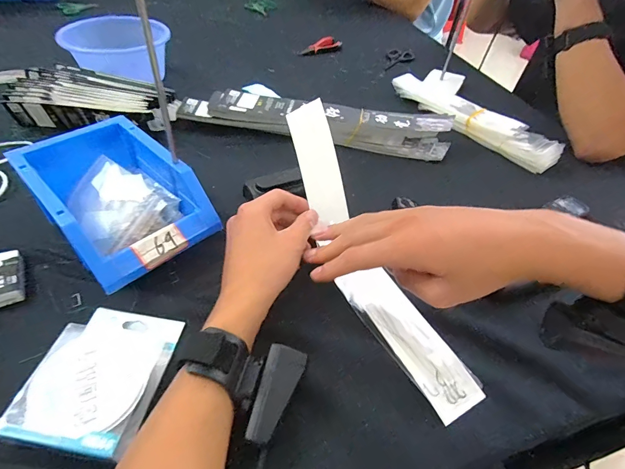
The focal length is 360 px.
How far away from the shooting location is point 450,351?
32.0 centimetres

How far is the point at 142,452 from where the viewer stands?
0.219m

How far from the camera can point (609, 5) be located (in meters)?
0.728

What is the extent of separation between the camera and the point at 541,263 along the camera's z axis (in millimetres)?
244

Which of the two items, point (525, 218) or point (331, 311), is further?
point (331, 311)

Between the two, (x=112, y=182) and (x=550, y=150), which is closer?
(x=112, y=182)

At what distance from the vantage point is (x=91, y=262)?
0.308m

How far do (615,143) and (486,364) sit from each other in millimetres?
423

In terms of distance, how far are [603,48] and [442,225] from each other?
475 millimetres

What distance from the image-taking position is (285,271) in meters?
0.316

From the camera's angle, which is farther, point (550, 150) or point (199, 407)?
point (550, 150)

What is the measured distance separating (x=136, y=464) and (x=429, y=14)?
1.342 metres

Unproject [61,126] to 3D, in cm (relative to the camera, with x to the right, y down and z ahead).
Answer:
(-35.7, -15.4, 51.2)

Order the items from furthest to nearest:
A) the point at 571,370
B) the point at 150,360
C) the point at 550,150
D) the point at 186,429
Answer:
the point at 550,150, the point at 571,370, the point at 150,360, the point at 186,429

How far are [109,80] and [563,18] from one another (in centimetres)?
68.8

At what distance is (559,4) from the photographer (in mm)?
529

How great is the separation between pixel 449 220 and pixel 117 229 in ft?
1.014

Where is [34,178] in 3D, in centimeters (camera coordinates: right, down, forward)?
(-25.8, -5.2, 33.3)

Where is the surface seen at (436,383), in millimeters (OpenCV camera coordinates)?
(104, 125, 301)

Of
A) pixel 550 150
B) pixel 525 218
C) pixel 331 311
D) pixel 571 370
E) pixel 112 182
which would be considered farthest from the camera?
pixel 550 150

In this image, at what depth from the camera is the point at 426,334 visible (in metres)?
0.333

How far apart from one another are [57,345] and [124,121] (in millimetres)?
252

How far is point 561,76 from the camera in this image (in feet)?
1.844
